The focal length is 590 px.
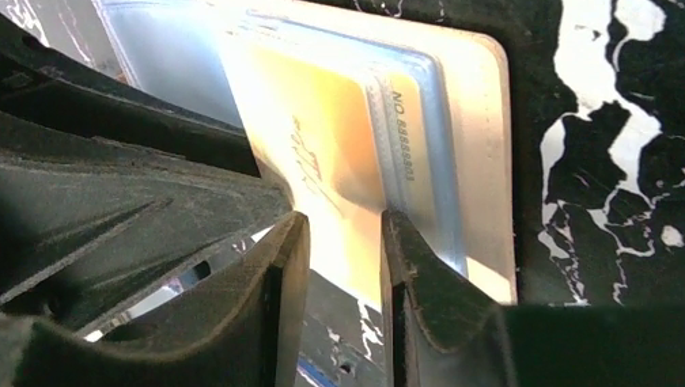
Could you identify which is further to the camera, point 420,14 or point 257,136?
point 257,136

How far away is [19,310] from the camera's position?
0.165 m

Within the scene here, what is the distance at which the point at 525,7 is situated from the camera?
99mm

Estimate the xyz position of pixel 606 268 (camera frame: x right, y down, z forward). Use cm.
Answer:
(5.6, 1.6, 12.2)

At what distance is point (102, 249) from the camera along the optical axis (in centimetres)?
16.9

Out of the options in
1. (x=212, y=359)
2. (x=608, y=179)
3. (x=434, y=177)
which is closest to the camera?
(x=212, y=359)

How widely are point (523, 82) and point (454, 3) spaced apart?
2.0cm

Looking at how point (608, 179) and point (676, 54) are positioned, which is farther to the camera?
point (608, 179)

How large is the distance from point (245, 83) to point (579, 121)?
3.62 inches

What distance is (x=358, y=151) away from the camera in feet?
0.473

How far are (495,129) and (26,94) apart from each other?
12.6 centimetres

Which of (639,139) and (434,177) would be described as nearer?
(639,139)

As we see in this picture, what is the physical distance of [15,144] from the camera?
0.139m

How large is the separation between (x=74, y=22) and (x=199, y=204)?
6.31 inches

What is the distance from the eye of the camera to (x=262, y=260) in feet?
0.355

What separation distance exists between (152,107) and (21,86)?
0.034 m

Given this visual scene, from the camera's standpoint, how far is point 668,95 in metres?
0.090

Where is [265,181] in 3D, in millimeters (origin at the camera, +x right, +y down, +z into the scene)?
(-22, -4, 175)

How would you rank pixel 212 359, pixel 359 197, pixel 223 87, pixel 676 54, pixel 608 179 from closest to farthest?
pixel 212 359
pixel 676 54
pixel 608 179
pixel 359 197
pixel 223 87

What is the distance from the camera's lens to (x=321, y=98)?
142 mm

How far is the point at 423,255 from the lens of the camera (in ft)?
0.357

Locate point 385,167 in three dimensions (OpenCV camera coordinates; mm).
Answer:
(11, -6, 141)

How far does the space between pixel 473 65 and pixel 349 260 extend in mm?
87
